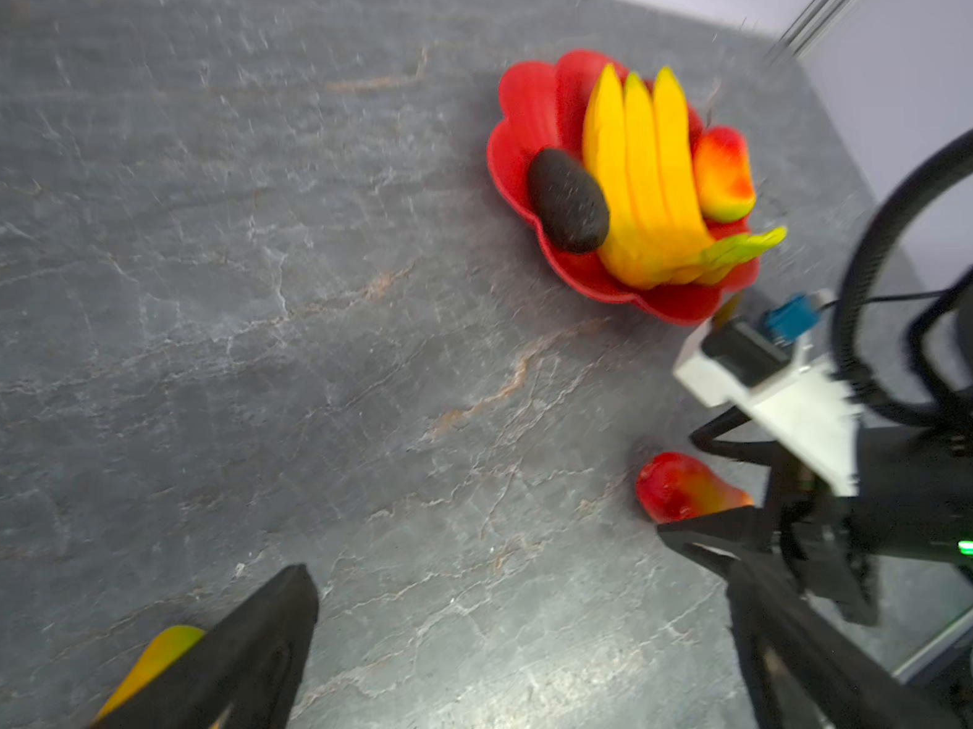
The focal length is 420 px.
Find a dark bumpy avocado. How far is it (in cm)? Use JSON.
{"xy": [568, 200], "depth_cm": 31.2}
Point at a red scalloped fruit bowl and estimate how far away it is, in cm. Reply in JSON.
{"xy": [543, 92], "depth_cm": 35.8}
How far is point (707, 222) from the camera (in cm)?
38.6
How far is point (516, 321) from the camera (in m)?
0.318
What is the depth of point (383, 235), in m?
0.305
